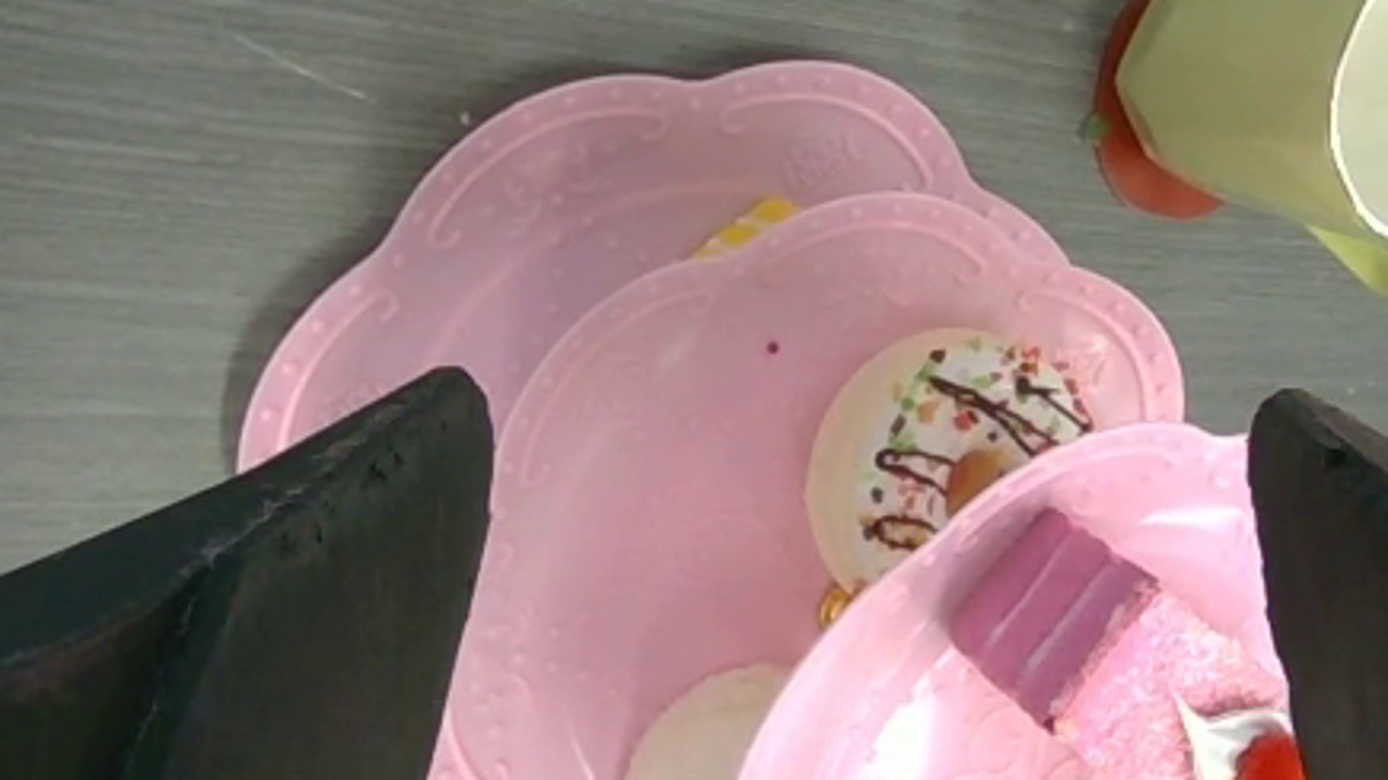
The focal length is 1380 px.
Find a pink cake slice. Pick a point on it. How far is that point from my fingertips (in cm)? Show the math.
Where the fingertips would meet: pixel (861, 409), depth ~ 14.9 cm
Pink cake slice: pixel (1058, 593), depth ~ 20.3 cm
Ahead = object depth - fingertip depth = 20.3 - 14.9 = 5.4 cm
Right of the fingertips ~ 2.8 cm
Down from the fingertips ~ 3.4 cm
Straight-line distance = sqrt(ahead**2 + right**2 + down**2) = sqrt(5.4**2 + 2.8**2 + 3.4**2) = 7.0 cm
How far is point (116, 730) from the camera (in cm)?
7.6
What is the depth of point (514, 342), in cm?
38.5
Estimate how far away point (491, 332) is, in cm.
38.1
